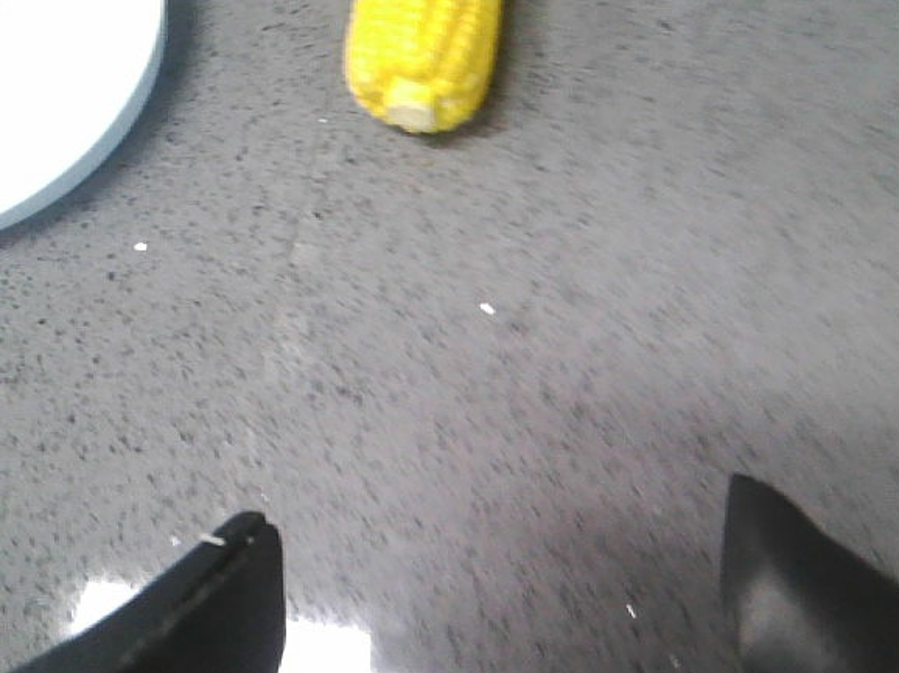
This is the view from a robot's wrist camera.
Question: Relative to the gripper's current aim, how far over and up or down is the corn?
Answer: left: 2.7 centimeters / up: 7.4 centimeters

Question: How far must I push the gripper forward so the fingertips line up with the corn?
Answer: around 16.7 centimeters

